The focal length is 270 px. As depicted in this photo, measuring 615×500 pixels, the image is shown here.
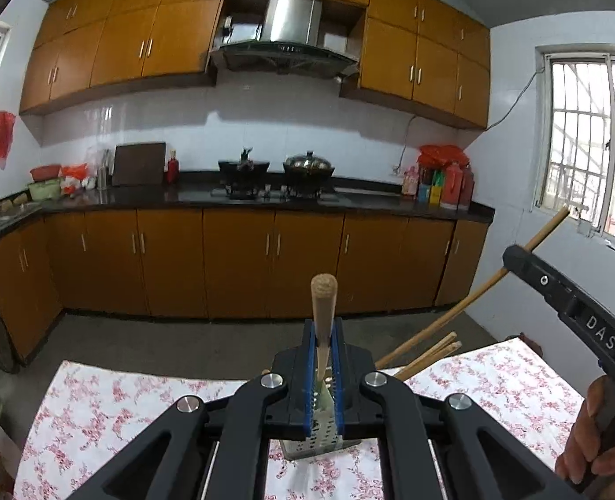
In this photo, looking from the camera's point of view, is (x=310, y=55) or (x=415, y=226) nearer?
(x=310, y=55)

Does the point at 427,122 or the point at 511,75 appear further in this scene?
the point at 427,122

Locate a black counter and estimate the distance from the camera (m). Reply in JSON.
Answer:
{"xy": [257, 203], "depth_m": 1.360}

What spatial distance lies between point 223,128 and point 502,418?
80.02 inches

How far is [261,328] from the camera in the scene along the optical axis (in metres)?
1.613

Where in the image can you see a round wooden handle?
(323, 307)

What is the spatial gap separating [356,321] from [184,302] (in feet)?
3.630

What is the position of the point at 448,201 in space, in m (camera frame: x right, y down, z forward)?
(1.042, -0.372, 1.812)

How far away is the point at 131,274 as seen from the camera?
1342 mm

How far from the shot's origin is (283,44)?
116.1cm

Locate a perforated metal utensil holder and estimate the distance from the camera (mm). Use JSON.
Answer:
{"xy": [322, 435], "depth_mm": 311}

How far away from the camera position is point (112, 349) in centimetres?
118.4

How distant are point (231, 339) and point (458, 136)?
7.872 feet

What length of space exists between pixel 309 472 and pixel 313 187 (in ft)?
4.987

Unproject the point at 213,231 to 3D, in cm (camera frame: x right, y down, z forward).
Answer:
(-49.1, -9.8, 136.7)

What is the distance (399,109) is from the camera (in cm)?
181.2

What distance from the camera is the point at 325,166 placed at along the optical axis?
5.175ft

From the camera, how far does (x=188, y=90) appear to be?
1.539m

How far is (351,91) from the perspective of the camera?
1.568m

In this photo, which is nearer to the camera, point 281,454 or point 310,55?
point 281,454

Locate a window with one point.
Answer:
[606, 149]
